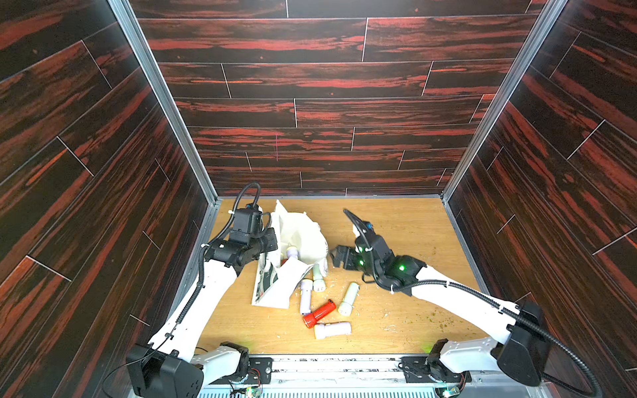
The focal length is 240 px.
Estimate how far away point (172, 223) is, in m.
0.932
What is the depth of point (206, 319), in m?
0.459
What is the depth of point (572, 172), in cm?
63.3
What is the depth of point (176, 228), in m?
0.942
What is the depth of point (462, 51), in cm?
75.4
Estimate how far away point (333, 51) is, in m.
0.740
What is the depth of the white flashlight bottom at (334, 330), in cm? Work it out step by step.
Edge pixels: (315, 331), (352, 328)
Physical size ≈ 12.3 cm
Size in pixels = sqrt((352 - 315)^2 + (331 - 328)^2) = 37 px
Depth = focal length * physical size / size in pixels = 240 * 12.3 / 37 = 79.8 cm
